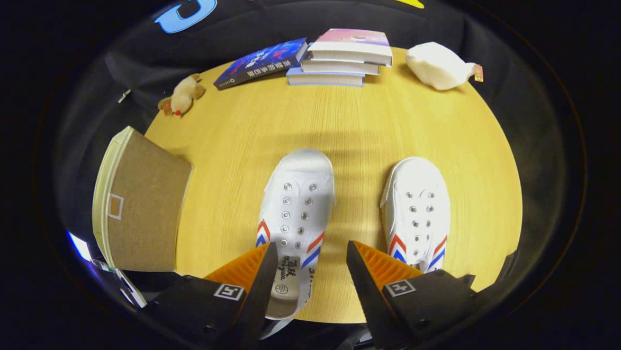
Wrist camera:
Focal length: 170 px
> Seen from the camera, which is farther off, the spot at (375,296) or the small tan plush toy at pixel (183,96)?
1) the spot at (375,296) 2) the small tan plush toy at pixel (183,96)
2
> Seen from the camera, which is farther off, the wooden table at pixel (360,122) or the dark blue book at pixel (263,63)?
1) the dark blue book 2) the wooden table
1
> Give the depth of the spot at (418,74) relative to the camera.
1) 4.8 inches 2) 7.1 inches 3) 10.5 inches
3
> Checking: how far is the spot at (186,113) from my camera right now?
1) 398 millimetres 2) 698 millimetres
1
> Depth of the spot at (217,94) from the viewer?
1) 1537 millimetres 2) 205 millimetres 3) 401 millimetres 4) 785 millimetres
3
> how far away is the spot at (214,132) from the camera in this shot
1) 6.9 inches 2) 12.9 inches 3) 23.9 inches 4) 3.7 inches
2
